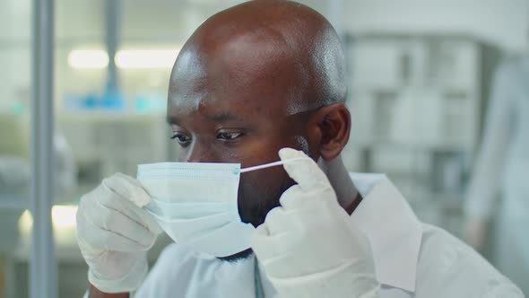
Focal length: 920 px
Input: Not the length, the width: how wide is the white latex glove near (116, 233), in centimeters? Tell me briefly.
Output: 8.1 cm or so.
Input: What's the distance from my viewpoint to the mask ear loop, in centimeters? Tell me briefly.
Output: Approximately 84.6 cm.
Input: how far away is the blue surgical mask from the camera in this shot
In centimeters, please. Tell me briefly.
Output: The blue surgical mask sits about 86.6 cm away.
